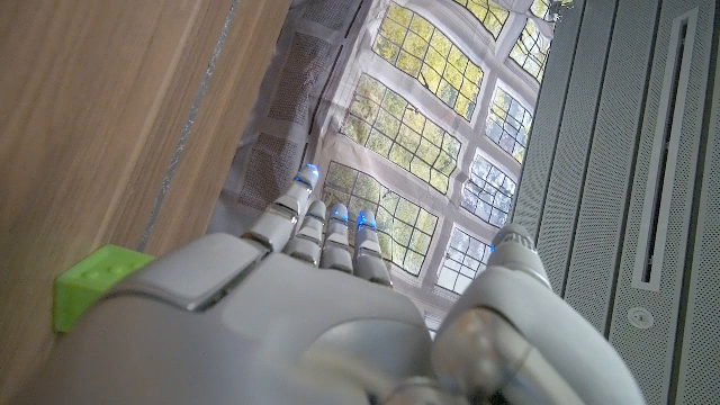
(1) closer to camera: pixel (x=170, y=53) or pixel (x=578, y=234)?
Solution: Looks like pixel (x=170, y=53).
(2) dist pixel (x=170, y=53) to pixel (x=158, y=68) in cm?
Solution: Roughly 2 cm.
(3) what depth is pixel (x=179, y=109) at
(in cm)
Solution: I'd estimate 30 cm.
